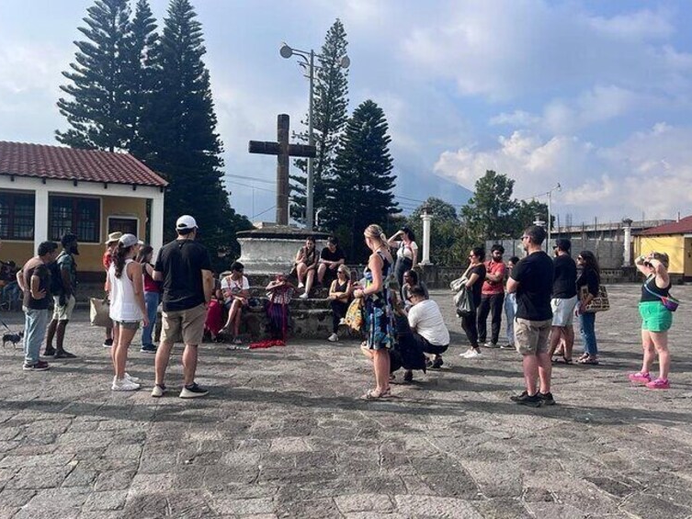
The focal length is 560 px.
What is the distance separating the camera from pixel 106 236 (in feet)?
60.6

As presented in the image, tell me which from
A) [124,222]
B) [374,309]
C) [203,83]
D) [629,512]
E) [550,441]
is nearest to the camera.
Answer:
[629,512]

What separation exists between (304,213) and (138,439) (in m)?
27.8

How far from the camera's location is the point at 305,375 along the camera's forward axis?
5.89 meters

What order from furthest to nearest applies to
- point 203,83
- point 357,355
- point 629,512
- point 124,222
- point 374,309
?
1. point 203,83
2. point 124,222
3. point 357,355
4. point 374,309
5. point 629,512

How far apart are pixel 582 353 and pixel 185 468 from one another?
625 centimetres

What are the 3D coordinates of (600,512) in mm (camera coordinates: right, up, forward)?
(1299, -1290, 2882)

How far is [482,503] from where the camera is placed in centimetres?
293

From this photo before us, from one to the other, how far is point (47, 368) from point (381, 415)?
381 centimetres

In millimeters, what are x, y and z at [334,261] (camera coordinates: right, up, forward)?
(-202, -31, 9342)

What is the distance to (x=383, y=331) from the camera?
479 centimetres

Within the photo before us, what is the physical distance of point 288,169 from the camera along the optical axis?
11366 mm

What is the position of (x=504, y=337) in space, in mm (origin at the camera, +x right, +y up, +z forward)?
(2632, -1295, 9316)

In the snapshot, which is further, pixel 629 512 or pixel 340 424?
pixel 340 424

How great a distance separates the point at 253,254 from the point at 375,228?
588 centimetres

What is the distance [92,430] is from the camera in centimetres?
395

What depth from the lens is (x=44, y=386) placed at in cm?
521

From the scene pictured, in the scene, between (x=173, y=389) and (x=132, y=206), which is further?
(x=132, y=206)

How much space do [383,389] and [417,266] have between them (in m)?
4.31

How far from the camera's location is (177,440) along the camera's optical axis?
3.77 metres

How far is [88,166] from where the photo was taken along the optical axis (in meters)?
18.1

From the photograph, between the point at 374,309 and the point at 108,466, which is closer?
the point at 108,466

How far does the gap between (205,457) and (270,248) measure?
23.7 feet
